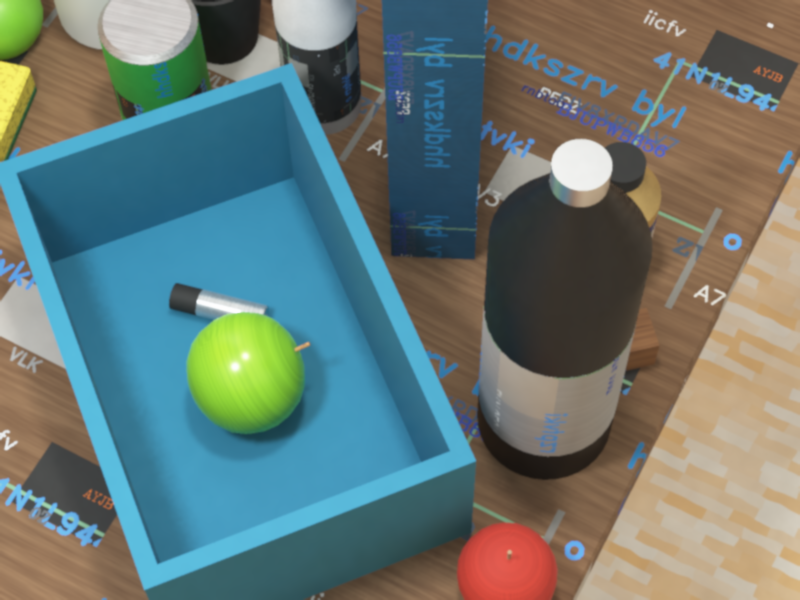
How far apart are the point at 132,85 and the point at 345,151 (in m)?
0.17

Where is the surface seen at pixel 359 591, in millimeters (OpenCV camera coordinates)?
(-25, 182, 1083)

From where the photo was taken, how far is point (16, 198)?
1.08 meters

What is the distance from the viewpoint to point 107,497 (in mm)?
1114

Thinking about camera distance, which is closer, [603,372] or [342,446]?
[603,372]

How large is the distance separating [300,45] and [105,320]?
0.23 meters

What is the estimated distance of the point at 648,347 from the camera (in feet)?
3.70

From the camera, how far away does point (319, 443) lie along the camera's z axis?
1.13 metres

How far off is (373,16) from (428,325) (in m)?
0.26

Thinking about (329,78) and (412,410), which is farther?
(329,78)

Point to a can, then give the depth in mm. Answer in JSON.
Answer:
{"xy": [152, 53], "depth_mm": 1125}

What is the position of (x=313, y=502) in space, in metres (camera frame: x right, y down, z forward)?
(-0.055, 0.129, 1.108)

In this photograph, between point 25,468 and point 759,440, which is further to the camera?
point 759,440

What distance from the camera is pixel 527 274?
0.91 metres

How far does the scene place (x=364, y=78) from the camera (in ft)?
4.14

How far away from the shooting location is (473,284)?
46.54 inches

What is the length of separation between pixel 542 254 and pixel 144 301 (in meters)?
0.38

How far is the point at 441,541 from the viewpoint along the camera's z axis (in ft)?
3.58
